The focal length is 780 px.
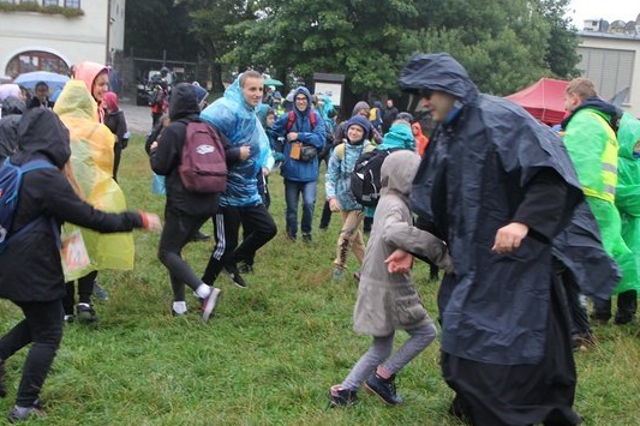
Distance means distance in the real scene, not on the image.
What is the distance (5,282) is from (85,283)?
2297mm

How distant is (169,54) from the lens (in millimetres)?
52118

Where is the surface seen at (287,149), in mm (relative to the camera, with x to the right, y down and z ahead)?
(-410, -803, 9875)

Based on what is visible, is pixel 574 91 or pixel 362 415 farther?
pixel 574 91

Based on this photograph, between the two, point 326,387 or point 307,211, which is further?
point 307,211

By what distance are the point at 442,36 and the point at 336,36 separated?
451cm

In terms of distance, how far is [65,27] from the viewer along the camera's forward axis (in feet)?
115

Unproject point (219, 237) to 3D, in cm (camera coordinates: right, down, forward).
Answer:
(-92, 22, 713)

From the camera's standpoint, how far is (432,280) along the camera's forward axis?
8435mm

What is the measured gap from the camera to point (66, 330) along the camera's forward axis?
6079 mm

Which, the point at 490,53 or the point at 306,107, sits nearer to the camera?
the point at 306,107

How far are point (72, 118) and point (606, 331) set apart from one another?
4.62 metres

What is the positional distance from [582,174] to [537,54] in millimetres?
30472

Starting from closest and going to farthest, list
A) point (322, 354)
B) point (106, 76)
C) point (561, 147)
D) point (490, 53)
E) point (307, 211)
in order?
point (561, 147) → point (322, 354) → point (106, 76) → point (307, 211) → point (490, 53)

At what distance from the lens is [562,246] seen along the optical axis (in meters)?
4.34

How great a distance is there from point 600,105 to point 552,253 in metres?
1.80

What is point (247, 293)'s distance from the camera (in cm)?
725

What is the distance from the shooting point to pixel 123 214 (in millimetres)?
4303

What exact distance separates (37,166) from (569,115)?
373 centimetres

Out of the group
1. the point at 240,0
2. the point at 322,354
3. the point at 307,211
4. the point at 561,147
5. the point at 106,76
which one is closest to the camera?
the point at 561,147

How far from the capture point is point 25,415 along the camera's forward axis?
4.33 m

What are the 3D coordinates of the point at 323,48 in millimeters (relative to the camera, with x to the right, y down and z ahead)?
(154, -7157, 34075)

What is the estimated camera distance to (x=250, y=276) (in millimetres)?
8160
